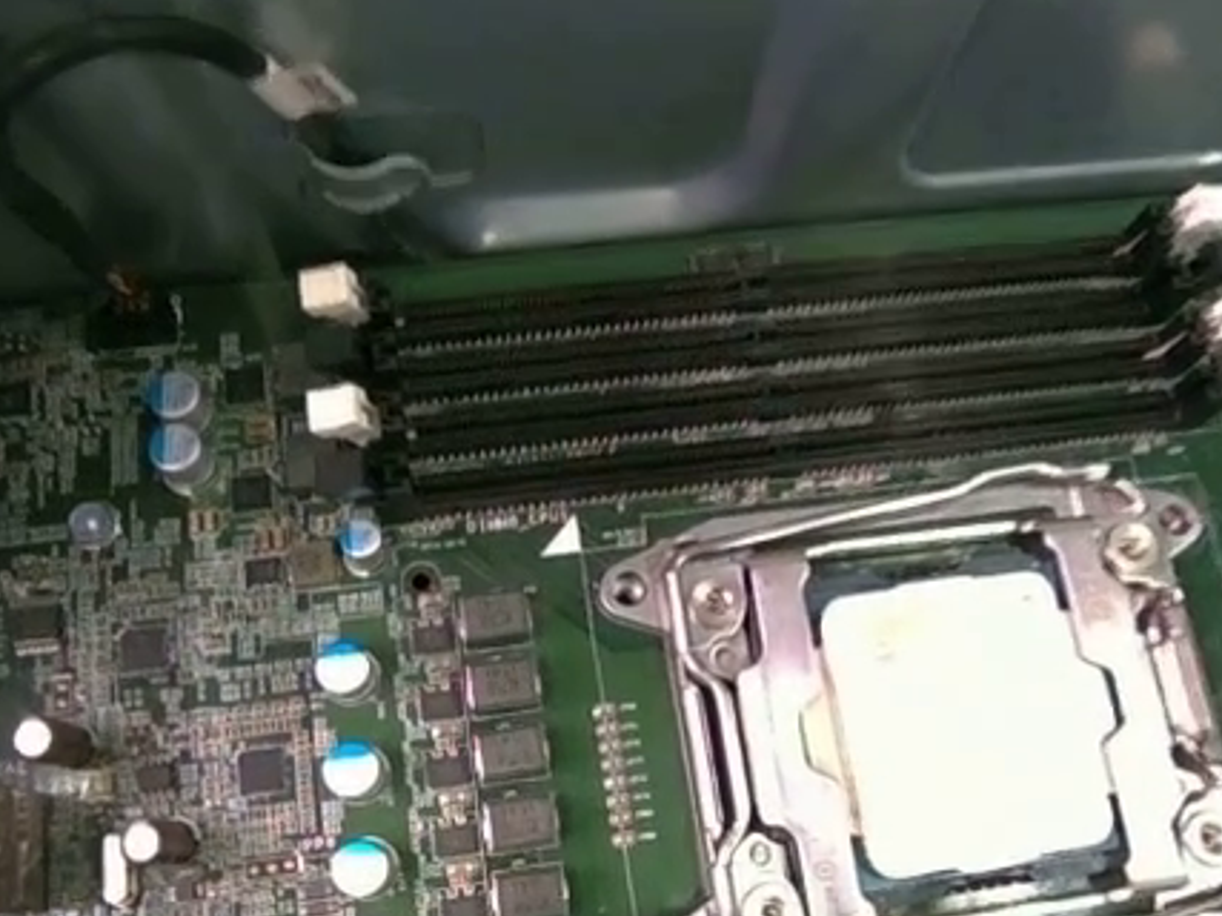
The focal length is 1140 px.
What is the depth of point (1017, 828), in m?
0.167
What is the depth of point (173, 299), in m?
0.190
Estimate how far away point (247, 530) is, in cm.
17.9
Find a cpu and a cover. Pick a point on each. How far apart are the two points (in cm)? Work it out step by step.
Cpu: pixel (960, 708), depth ≈ 17.2 cm
Cover: pixel (762, 697), depth ≈ 17.2 cm
Difference across the image ≈ 3.0 cm
Depth difference = 17.2 - 17.2 = 0.0 cm
Total distance = √(difference across the image² + depth difference²) = √(3.0² + 0.0²) = 3.0 cm
